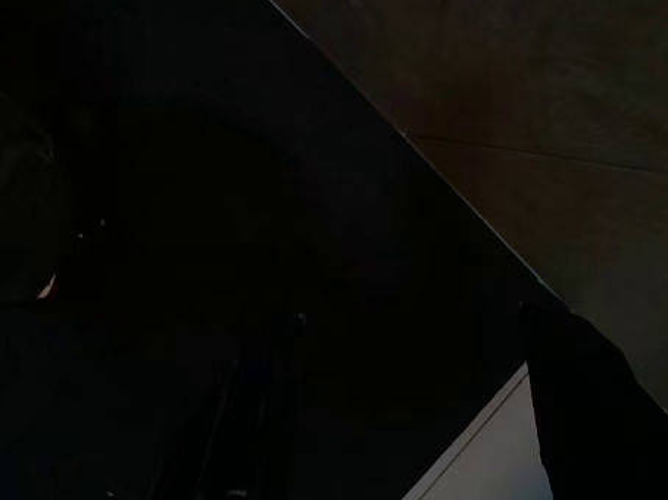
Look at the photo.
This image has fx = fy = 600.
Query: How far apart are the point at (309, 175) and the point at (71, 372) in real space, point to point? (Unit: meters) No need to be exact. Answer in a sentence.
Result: The vector from the point at (309, 175) to the point at (71, 372) has a length of 0.33 m.
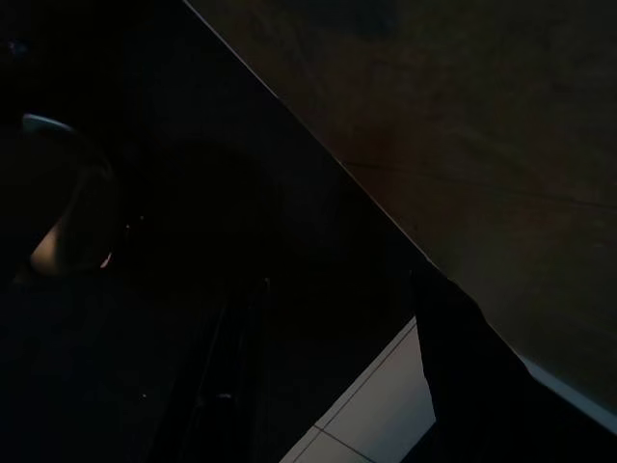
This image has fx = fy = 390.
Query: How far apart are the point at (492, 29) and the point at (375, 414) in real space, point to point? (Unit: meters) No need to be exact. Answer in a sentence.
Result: The vector from the point at (492, 29) to the point at (375, 414) has a length of 0.85 m.
